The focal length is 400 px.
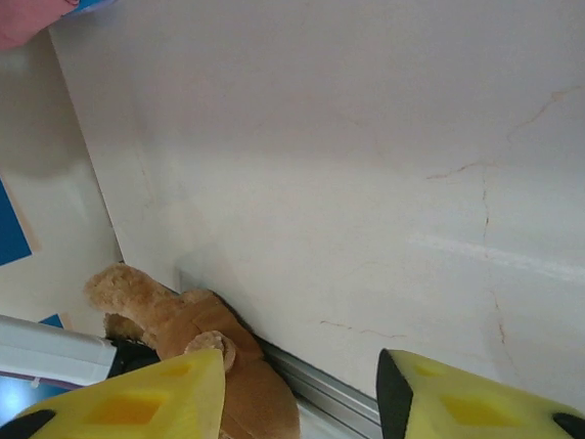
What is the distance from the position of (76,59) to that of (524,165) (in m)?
0.61

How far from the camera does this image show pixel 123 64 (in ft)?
1.61

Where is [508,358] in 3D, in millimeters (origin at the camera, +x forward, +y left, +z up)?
(255, -140, -90)

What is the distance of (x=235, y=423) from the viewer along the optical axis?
0.41 meters

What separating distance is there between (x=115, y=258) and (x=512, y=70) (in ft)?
2.59

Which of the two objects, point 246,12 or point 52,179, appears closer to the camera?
point 246,12

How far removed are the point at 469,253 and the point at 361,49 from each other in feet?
0.48

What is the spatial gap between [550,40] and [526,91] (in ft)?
0.08

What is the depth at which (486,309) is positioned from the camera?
25.5 cm

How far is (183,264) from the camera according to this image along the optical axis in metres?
0.57

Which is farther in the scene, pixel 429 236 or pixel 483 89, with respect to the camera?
pixel 429 236

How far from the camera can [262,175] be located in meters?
0.37

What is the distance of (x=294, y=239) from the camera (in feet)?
1.22

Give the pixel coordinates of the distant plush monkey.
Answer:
(212,344)

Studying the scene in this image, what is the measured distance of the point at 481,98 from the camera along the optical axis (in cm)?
21.4

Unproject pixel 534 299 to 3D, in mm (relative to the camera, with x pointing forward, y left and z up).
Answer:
(230, -141, -46)

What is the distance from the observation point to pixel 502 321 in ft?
0.82

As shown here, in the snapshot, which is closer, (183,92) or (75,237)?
(183,92)
